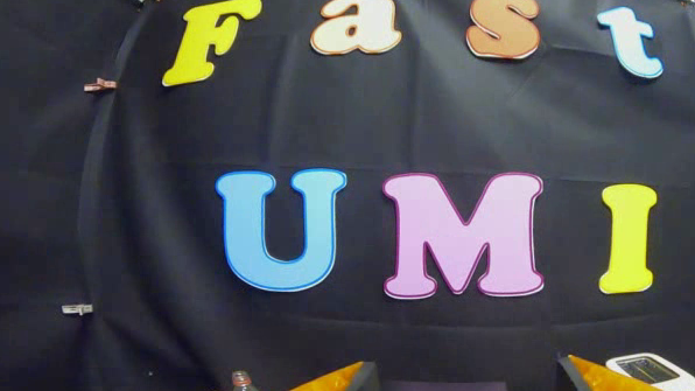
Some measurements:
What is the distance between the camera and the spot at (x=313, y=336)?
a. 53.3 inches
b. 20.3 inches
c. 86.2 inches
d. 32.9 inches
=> d. 32.9 inches
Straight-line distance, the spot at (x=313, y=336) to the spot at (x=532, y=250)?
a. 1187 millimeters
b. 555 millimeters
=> b. 555 millimeters
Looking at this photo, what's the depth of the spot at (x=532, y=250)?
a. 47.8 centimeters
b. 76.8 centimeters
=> b. 76.8 centimeters
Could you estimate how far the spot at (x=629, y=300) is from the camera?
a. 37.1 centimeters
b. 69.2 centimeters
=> b. 69.2 centimeters
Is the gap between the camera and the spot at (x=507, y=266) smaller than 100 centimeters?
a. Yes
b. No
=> a. Yes
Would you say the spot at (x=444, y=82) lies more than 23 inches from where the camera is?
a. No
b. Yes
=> b. Yes
